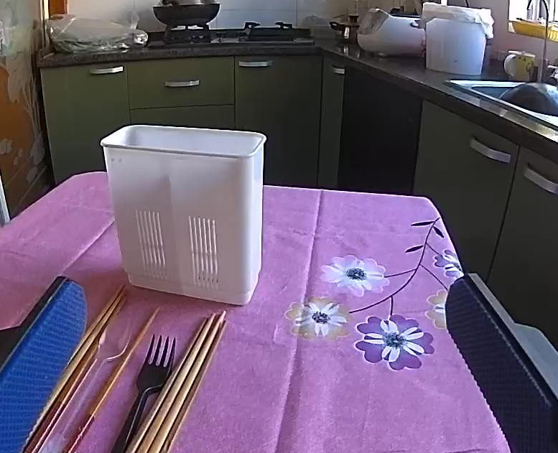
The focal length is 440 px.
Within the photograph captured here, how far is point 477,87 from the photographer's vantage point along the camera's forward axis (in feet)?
3.605

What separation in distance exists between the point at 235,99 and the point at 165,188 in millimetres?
1608

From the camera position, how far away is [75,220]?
565 millimetres

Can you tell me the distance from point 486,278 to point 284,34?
1592 mm

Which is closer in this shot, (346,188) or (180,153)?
(180,153)

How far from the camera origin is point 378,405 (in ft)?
1.047

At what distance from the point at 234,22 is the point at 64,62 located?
0.978 m

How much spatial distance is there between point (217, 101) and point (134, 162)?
159.9 centimetres

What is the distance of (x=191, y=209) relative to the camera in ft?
1.245

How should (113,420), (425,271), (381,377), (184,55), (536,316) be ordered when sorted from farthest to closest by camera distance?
(184,55) → (536,316) → (425,271) → (381,377) → (113,420)

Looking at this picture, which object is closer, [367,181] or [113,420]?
[113,420]

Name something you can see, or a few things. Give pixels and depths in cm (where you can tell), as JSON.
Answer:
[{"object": "black plastic fork", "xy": [146, 388], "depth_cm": 32.5}, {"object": "white slotted utensil holder", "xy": [189, 215], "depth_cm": 38.3}, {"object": "clear plastic spoon", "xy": [114, 341]}, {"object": "purple flowered tablecloth", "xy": [335, 441], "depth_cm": 29.1}]

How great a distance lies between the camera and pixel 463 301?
10.3cm

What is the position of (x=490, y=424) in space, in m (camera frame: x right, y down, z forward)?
(0.163, 0.159, 0.292)

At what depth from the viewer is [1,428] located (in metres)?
0.069

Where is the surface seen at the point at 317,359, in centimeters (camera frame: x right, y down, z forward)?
(3.3, 11.4, 36.7)

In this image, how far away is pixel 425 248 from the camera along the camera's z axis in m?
0.523

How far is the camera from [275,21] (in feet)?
7.384
